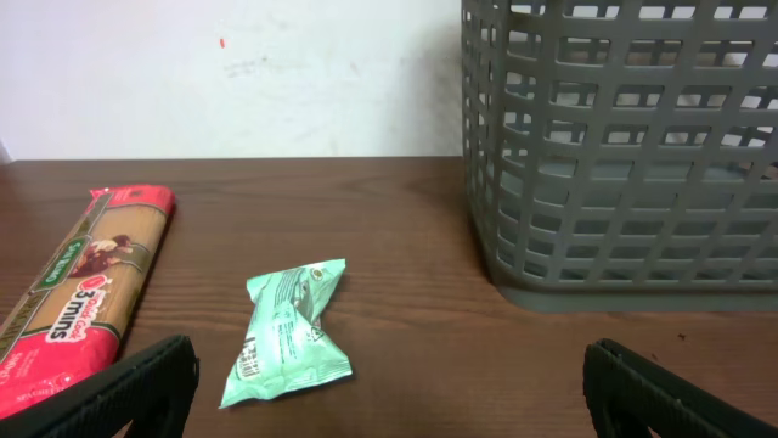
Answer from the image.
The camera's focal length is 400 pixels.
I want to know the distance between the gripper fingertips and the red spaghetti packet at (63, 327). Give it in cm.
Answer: Around 29.5 cm
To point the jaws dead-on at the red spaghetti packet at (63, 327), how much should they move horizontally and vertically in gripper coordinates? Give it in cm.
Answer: 23.1 cm left, 11.8 cm down
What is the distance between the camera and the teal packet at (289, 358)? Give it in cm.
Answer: Around 25.1 cm
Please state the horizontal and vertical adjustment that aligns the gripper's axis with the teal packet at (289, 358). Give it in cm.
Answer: 6.4 cm left, 11.8 cm down
